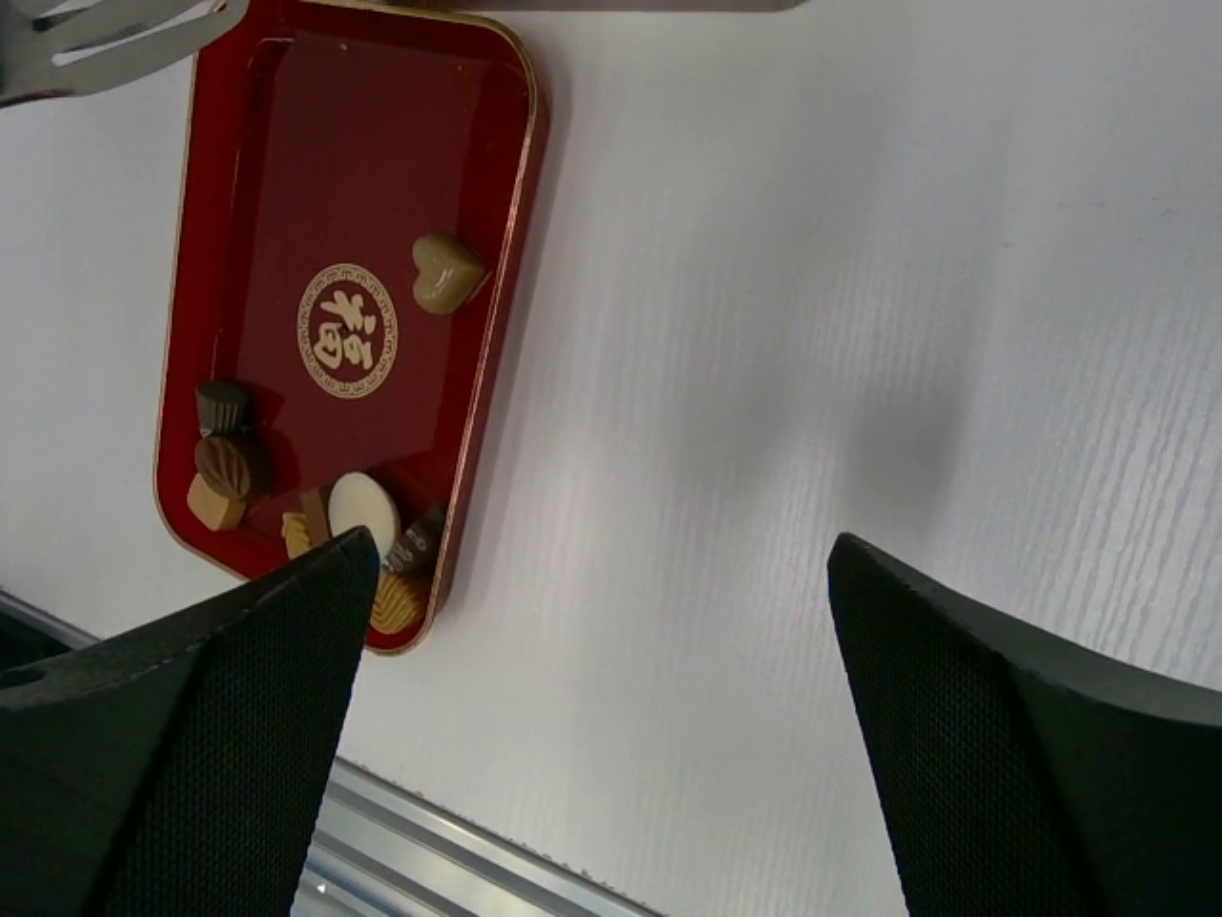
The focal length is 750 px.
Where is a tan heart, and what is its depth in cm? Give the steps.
Pixel: (451, 272)
Edges: (414, 247), (465, 298)
Span in the image = √((465 − 414)² + (298 − 247)²) = 72 px
Real span ≈ 2.7 cm
Depth = focal length × real span / span in the image = 750 × 2.7 / 72 = 28.1 cm
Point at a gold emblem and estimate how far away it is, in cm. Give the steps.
Pixel: (346, 314)
Edges: (346, 264), (346, 398)
Span in the image = 398 − 264 = 134 px
Real span ≈ 5.5 cm
Depth = focal length × real span / span in the image = 750 × 5.5 / 134 = 30.8 cm
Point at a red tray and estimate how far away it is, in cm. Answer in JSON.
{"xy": [358, 128], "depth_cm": 29.6}
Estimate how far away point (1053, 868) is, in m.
0.07
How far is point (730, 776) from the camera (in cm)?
26.7
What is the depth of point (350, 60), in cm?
29.4
